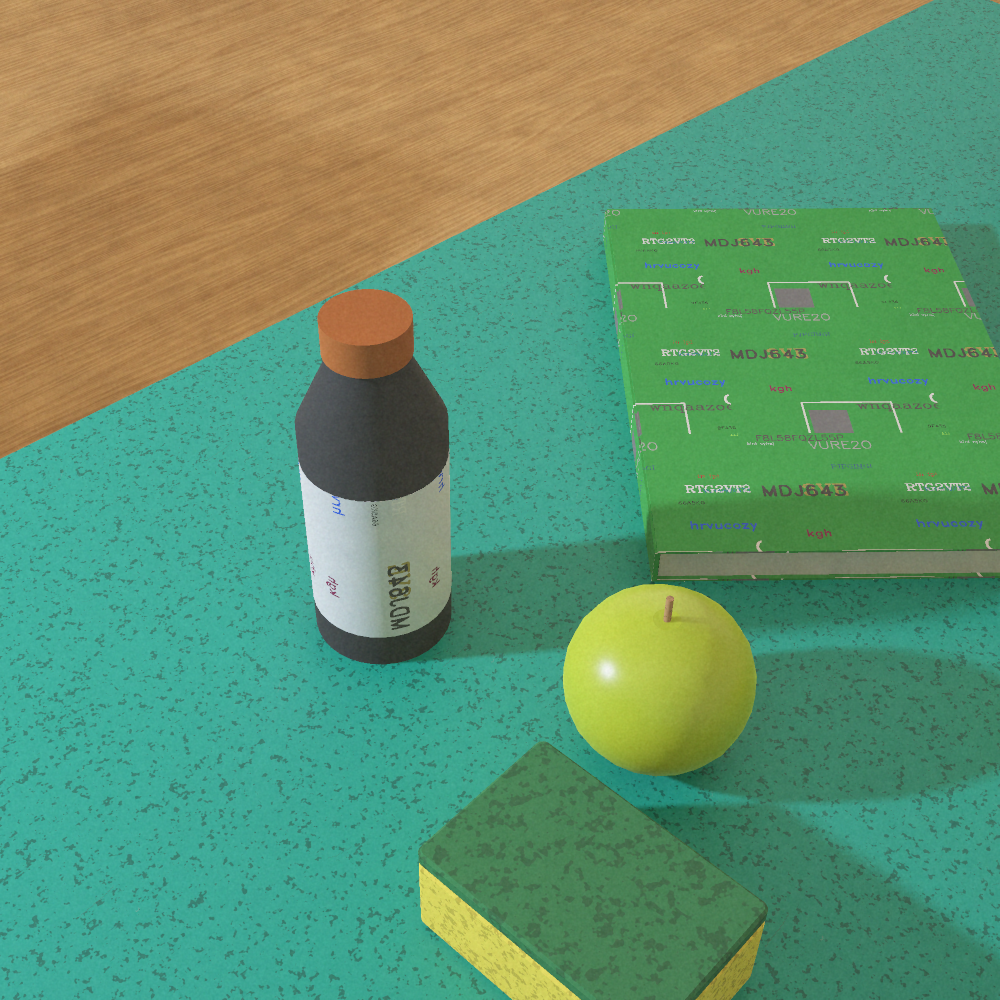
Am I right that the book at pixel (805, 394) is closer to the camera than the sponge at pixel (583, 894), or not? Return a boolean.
False
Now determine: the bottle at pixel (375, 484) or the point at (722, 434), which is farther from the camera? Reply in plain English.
The point at (722, 434) is the farther one.
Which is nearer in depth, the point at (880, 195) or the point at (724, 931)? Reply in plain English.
The point at (724, 931) is closest.
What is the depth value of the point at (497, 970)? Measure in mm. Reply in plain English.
Looks like 429 mm.
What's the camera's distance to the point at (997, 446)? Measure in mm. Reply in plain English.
Maybe 597 mm.
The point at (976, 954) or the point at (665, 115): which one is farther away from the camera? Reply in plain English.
My answer is the point at (665, 115).
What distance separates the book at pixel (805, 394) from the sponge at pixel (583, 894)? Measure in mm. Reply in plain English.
They're about 281 mm apart.
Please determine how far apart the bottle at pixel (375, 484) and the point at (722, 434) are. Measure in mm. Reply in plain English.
~190 mm
